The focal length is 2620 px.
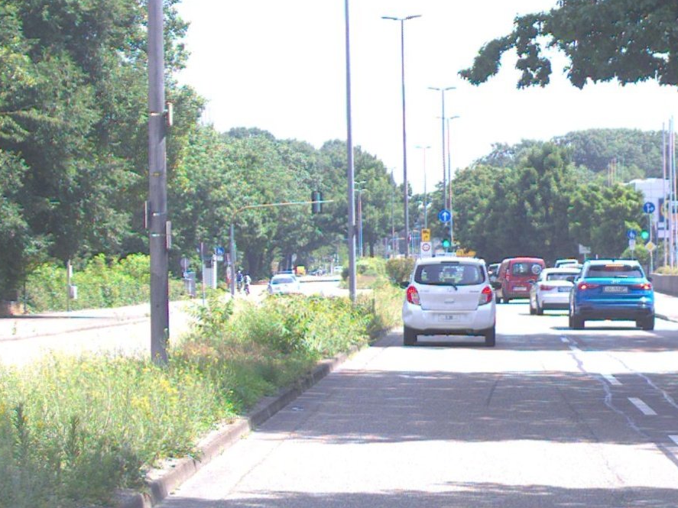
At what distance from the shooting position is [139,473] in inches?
595

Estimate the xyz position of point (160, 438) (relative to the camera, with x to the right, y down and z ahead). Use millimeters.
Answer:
(-1164, 1199, 17133)

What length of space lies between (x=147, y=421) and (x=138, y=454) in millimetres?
1709

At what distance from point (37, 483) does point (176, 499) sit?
2.55 meters

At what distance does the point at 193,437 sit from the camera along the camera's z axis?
17556 mm

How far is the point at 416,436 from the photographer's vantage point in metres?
23.3

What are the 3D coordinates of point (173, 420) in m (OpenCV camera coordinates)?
(-1.13, 1.13, 17.96)

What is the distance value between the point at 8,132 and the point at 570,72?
97.6 ft

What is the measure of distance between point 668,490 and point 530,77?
31206 mm

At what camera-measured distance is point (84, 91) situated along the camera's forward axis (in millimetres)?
79583

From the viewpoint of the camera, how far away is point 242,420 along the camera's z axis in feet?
70.0

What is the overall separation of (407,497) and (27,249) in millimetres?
63483

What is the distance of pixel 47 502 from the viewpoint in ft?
42.4

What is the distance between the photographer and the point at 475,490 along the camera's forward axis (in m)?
17.9

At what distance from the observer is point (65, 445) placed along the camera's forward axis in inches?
576

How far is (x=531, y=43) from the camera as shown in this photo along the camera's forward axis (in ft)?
160

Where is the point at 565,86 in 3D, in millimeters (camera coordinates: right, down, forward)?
(4273, -3141, 49334)
